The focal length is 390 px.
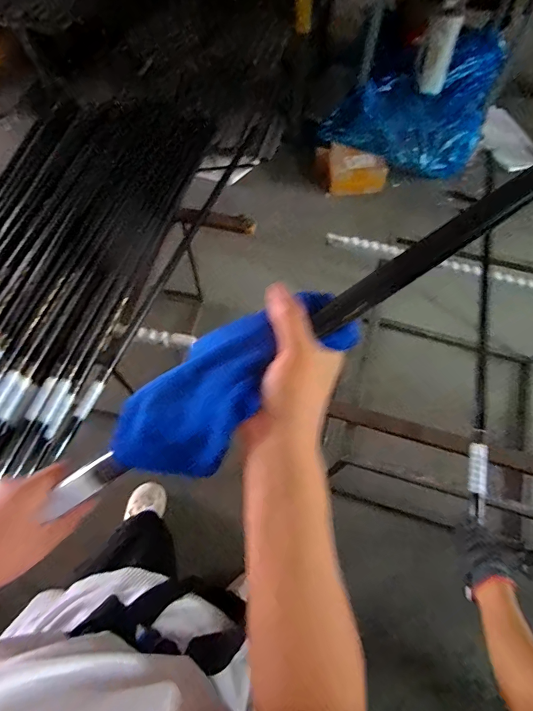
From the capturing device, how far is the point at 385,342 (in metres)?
1.373

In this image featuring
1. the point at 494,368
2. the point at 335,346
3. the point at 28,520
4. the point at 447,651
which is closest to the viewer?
the point at 335,346

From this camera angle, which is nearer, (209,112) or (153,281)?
(153,281)

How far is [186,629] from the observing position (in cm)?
39.1

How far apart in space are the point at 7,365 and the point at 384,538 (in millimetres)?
1091

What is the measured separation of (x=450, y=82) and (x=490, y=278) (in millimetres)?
1164

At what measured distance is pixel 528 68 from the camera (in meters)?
1.735

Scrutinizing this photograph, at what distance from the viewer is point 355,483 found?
1220 millimetres

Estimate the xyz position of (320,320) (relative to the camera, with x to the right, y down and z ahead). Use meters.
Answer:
(0.039, -0.025, 0.286)

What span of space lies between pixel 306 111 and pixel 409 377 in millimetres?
1237

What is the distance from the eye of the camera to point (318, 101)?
171.2 cm

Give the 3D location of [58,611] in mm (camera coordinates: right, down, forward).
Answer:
(-216, 266, 409)

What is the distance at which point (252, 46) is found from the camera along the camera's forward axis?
145.2cm

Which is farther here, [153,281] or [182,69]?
[182,69]

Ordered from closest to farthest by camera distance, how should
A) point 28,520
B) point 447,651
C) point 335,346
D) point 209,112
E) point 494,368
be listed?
point 335,346
point 28,520
point 447,651
point 494,368
point 209,112

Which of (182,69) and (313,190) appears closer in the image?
(182,69)

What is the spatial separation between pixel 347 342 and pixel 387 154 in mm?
1652

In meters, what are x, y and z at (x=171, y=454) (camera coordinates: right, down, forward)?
(-0.074, 0.076, 0.304)

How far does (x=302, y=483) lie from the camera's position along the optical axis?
0.909ft

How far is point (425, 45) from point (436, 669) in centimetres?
209.1

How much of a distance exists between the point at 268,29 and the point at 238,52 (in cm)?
13.0

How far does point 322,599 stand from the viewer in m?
0.277

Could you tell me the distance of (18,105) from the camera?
182.0 cm
